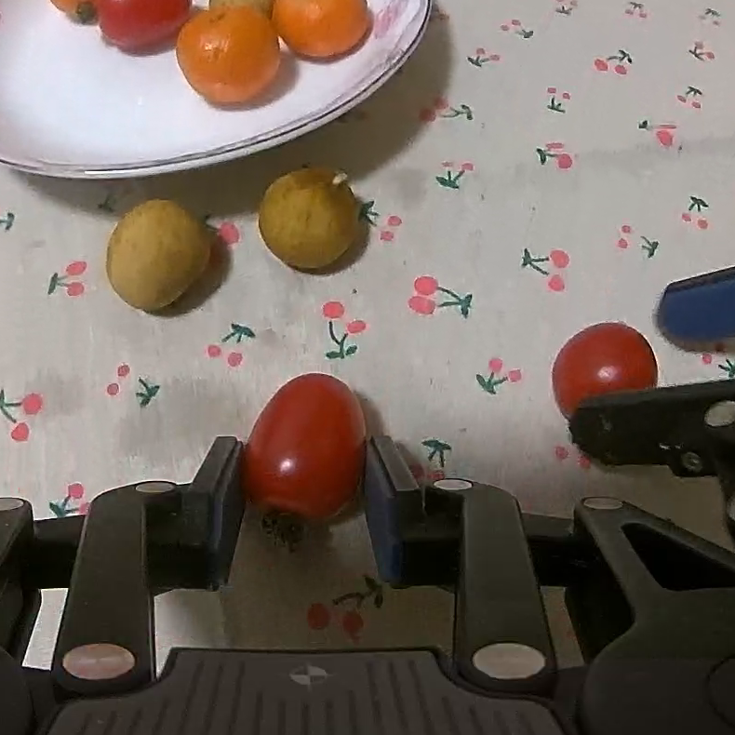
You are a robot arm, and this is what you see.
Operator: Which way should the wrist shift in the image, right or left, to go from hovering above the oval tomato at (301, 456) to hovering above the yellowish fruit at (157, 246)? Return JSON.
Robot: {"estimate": "left"}
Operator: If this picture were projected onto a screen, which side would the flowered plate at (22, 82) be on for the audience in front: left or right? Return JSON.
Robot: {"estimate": "left"}
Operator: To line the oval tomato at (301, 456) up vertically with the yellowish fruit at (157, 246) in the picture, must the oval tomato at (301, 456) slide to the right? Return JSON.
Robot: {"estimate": "no"}
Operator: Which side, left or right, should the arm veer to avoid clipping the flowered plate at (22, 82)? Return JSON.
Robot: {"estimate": "right"}
